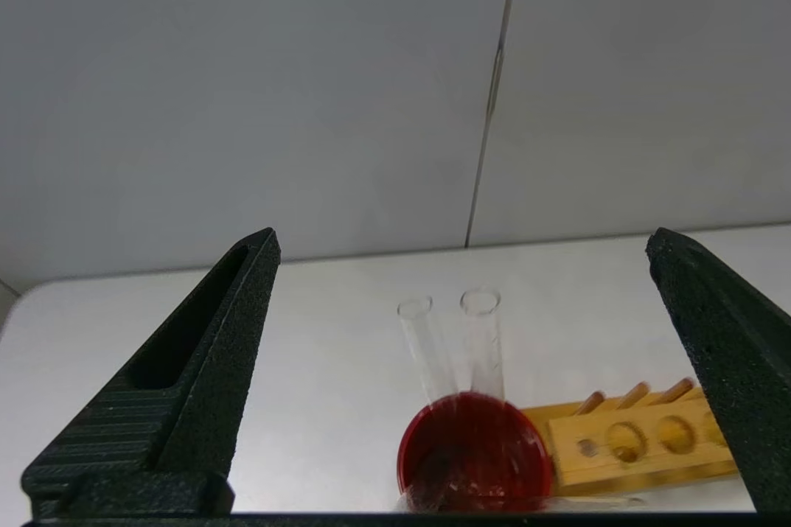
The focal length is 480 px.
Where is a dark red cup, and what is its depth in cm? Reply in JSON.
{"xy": [475, 461], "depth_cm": 30.1}
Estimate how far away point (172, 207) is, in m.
0.360
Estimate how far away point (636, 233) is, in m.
0.458
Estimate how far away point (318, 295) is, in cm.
41.3
